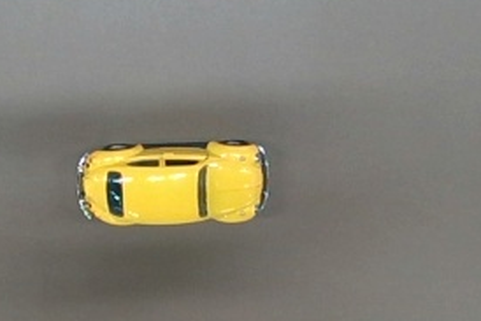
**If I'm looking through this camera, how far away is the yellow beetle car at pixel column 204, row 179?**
The depth is 382 mm.

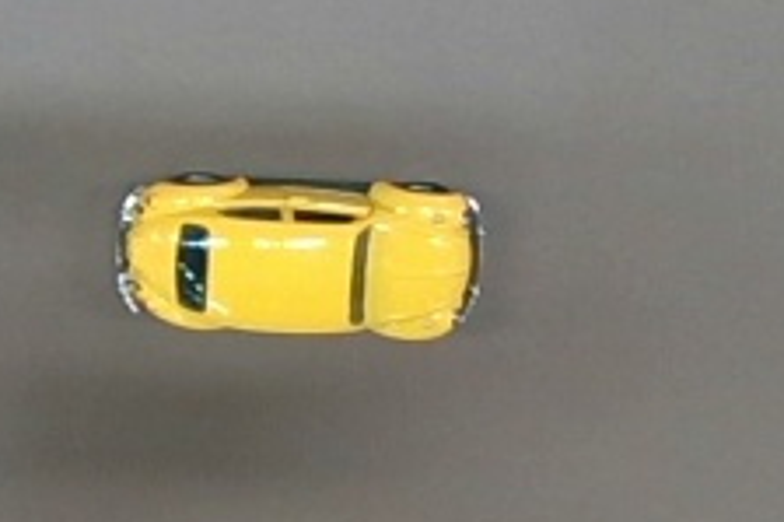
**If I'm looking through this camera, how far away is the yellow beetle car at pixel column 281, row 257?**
The depth is 397 mm.

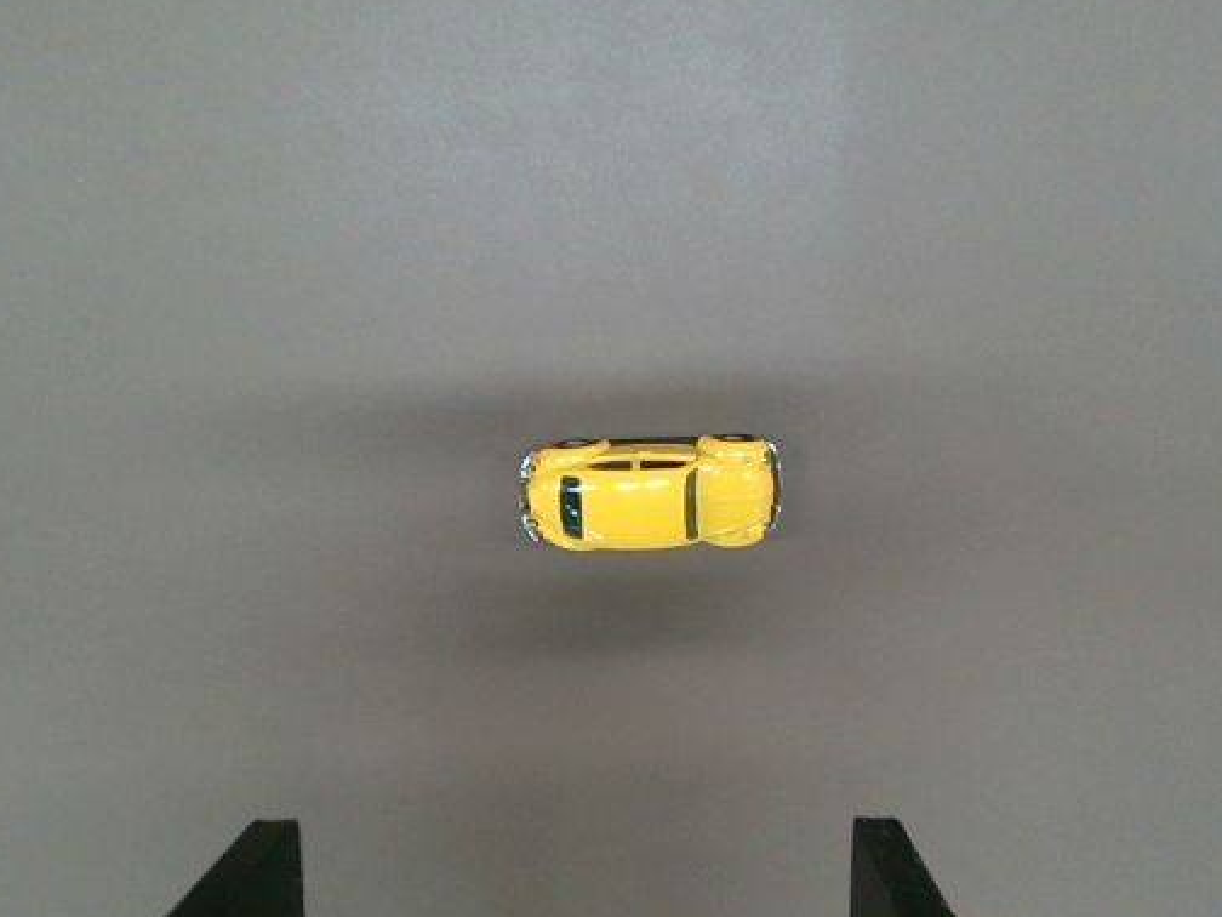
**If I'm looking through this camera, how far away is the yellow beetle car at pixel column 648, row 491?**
The depth is 382 mm.

